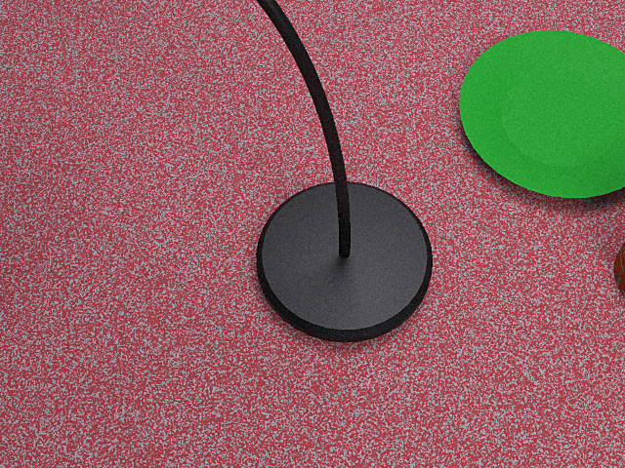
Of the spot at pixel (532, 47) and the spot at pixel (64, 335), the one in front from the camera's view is the spot at pixel (64, 335).
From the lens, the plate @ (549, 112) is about 85.9 cm away.
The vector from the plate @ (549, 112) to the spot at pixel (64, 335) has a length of 44.3 cm.
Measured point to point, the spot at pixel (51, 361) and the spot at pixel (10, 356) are 3.2 cm apart.
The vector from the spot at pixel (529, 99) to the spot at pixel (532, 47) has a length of 5.2 cm.
